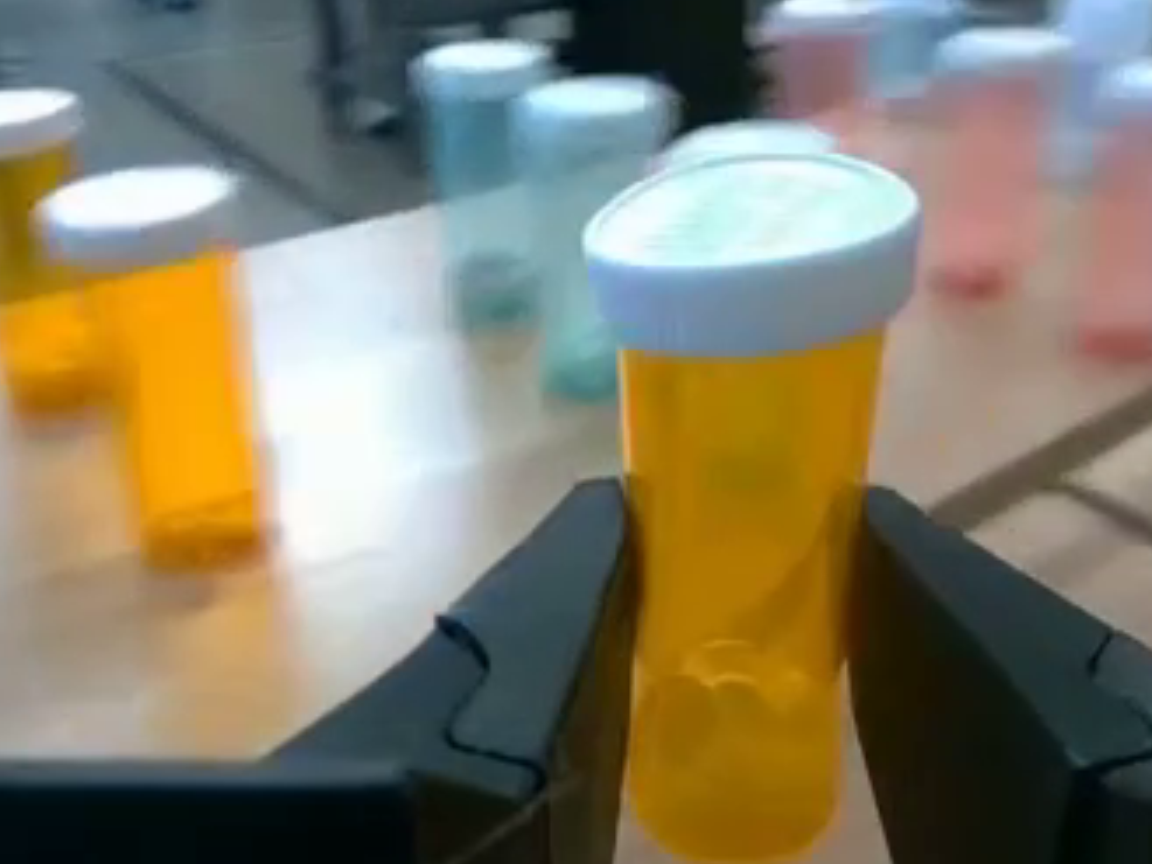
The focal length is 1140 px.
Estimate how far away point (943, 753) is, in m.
0.079
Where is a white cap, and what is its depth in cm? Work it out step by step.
Location: (751, 250)
Opposite edges: (586, 255), (915, 255)
Apparent span = 915 - 586 = 329 px
True span ~ 2.5 cm
Distance = focal length * true span / apparent span = 1140 * 2.5 / 329 = 8.7 cm
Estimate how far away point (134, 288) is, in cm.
16.6
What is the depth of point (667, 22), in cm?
331.8
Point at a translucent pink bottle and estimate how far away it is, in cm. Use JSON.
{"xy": [999, 68], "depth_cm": 25.9}
